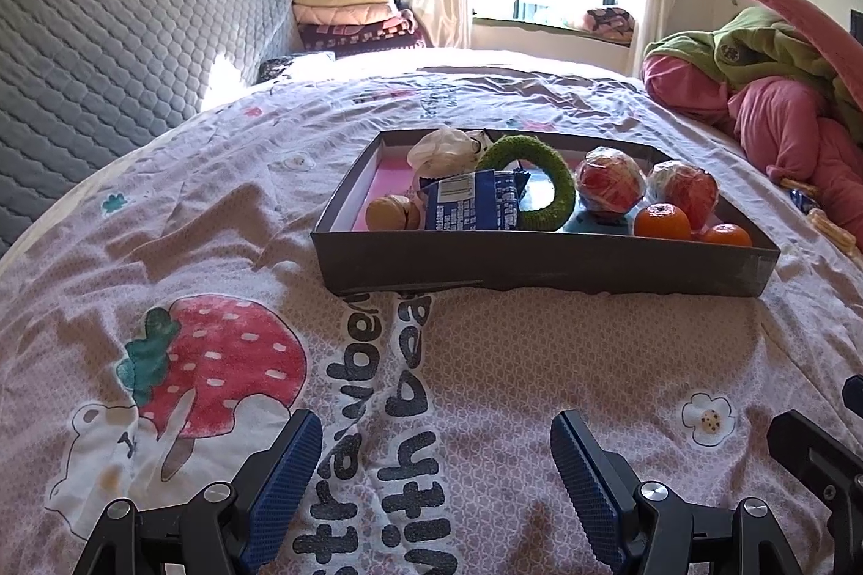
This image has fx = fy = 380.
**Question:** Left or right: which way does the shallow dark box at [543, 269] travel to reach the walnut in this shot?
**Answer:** left

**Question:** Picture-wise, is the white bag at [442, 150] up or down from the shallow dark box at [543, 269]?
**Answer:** up

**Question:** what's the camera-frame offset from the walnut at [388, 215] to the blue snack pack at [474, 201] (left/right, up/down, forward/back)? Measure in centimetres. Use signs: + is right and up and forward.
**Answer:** (+4.9, +0.3, -1.6)

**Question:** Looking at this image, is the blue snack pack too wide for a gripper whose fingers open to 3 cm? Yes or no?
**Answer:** yes

